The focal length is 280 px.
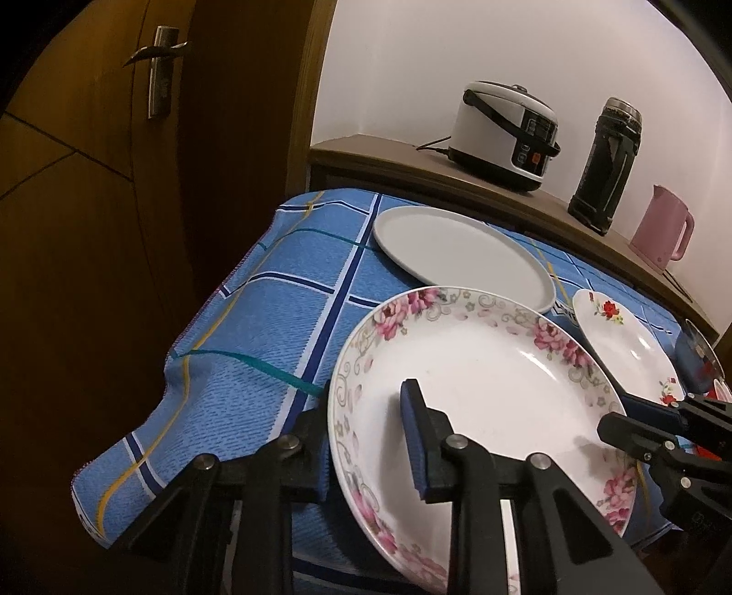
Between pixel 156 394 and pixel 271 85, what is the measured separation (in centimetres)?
55.3

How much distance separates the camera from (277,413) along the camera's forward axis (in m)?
0.111

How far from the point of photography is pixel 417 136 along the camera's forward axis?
67.0cm

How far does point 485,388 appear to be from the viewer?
14.5cm

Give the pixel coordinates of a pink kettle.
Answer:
(661, 231)

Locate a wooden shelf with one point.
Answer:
(412, 160)

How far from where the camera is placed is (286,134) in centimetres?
30.4

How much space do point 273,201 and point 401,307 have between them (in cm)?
31.6

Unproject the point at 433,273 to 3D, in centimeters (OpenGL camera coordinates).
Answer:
(5.4, 3.4, -22.7)

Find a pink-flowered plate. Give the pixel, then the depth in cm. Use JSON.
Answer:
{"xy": [494, 394], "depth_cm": 14.3}

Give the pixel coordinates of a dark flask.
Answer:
[606,165]

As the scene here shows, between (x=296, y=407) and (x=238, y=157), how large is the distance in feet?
1.235

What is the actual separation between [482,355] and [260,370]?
12.6 centimetres

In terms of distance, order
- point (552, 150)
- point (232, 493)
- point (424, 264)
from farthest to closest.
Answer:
point (552, 150), point (424, 264), point (232, 493)

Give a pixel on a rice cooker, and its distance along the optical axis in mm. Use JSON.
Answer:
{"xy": [503, 133], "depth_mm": 370}

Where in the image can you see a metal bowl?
[698, 355]

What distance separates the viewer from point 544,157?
39.6cm

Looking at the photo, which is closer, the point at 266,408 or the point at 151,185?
the point at 266,408

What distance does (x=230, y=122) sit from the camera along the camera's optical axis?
0.294 meters

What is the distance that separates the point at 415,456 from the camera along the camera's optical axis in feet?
0.265

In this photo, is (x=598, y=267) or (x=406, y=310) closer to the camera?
(x=406, y=310)

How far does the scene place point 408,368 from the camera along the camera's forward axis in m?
0.144

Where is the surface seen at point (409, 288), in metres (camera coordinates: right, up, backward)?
(0.031, 0.020, -0.210)
